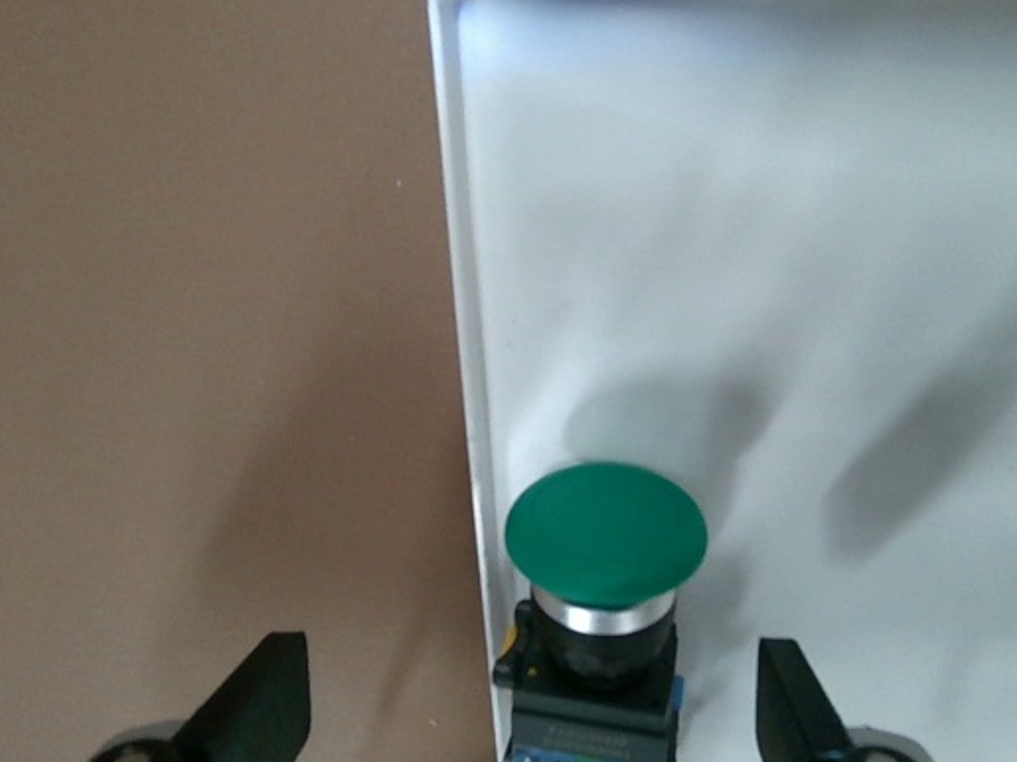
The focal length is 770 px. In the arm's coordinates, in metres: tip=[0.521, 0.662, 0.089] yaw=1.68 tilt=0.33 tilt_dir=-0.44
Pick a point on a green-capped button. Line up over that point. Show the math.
Green-capped button: at (605, 533)
Spot straight below the gripper: (557, 597)
Offset right in the image: about 0.009 m
Offset up in the image: about 0.008 m
Image right, in the arm's axes = (cos(yaw), sin(yaw)) = (cos(1.68), sin(1.68)) = (-0.109, 0.994)
Image up, in the arm's axes = (-sin(yaw), cos(yaw)) = (-0.994, -0.109)
Move = offset right * image right + offset up * image up = 0.009 * (-0.109, 0.994) + 0.008 * (-0.994, -0.109) = (-0.009, 0.008) m
Target = tip + move = (0.521, 0.662) + (-0.009, 0.008) = (0.512, 0.670) m
Length of the move = sqrt((-0.009)^2 + 0.008^2) = 0.012 m
Lined up already (within 0.02 m)? 0.012 < 0.02, so yes
